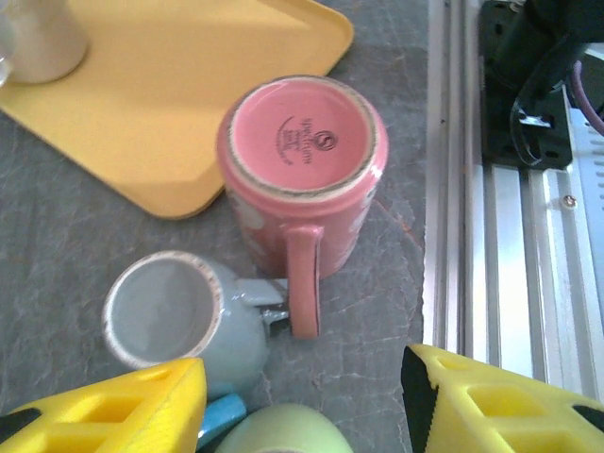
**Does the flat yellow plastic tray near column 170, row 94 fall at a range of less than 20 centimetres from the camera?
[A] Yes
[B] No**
[B]

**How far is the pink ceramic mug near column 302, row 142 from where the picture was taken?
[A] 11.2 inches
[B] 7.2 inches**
[B]

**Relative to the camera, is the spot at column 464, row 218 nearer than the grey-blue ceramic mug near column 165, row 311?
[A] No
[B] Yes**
[A]

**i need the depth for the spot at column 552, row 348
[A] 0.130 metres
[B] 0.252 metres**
[B]

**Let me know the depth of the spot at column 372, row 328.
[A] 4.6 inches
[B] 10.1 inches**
[B]

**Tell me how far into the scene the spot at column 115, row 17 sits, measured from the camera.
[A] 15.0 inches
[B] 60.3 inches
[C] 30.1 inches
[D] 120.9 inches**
[A]

